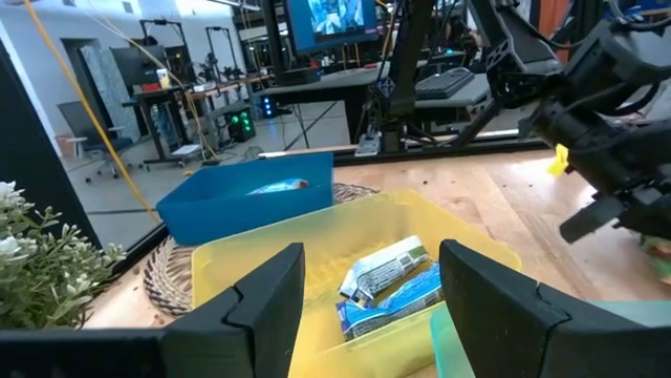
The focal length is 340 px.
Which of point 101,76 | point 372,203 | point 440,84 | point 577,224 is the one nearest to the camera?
point 577,224

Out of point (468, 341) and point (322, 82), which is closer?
point (468, 341)

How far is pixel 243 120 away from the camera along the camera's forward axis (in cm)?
491.6

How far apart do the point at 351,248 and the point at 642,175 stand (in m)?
0.296

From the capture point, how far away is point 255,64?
540.3cm

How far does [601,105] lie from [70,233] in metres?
0.463

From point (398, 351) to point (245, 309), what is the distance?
21.4 centimetres

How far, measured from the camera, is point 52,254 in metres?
0.209

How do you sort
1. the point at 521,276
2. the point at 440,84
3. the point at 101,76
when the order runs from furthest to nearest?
the point at 101,76, the point at 440,84, the point at 521,276

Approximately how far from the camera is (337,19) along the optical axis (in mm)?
1295

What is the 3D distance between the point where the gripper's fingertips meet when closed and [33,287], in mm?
189

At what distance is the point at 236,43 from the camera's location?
5.305 metres

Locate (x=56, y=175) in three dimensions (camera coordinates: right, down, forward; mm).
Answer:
(-1671, -97, 1987)

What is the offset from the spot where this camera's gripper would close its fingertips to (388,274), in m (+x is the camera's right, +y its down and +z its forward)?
(0.040, 0.062, 0.227)

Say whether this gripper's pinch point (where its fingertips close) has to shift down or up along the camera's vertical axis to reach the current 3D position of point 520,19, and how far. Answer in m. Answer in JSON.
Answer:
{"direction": "up", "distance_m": 0.235}

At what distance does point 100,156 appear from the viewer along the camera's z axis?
4371 millimetres

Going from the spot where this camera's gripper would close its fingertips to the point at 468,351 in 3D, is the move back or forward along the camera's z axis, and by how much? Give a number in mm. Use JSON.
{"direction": "back", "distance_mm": 23}

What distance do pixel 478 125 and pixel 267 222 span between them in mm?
476

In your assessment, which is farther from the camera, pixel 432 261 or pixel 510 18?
pixel 510 18

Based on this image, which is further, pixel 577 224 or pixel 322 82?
pixel 322 82

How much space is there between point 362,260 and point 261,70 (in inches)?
222.85

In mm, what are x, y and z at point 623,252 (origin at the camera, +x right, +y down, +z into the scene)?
(304, 64, 358)

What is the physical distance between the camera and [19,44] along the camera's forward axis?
392.0 centimetres

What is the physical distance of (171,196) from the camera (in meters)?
0.527

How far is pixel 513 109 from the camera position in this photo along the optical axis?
40.5 cm

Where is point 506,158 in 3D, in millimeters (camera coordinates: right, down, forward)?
(333, -68, 667)

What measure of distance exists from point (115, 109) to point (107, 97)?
188mm
